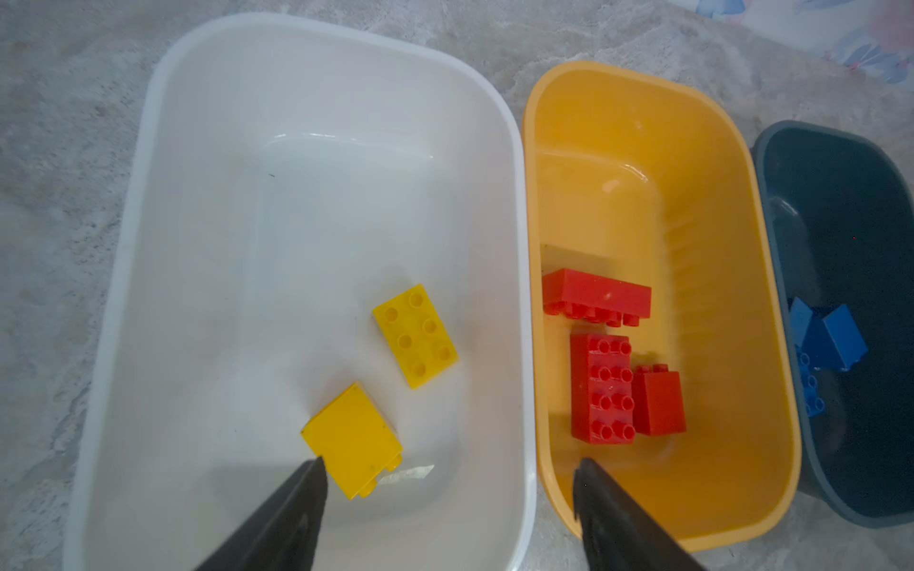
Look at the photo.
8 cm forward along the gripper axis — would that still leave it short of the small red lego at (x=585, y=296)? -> Yep.
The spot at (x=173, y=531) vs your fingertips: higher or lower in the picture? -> Lower.
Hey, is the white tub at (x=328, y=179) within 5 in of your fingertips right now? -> Nope.
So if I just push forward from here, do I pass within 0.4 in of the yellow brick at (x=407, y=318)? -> Nope.
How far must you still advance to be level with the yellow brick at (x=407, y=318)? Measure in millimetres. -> 94 mm.
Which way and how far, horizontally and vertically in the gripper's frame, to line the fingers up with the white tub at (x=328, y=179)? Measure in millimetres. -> Left 73 mm; up 57 mm.
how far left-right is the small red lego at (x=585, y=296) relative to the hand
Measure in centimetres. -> Right 8.6 cm.
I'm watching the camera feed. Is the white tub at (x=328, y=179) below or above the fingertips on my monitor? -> Above.
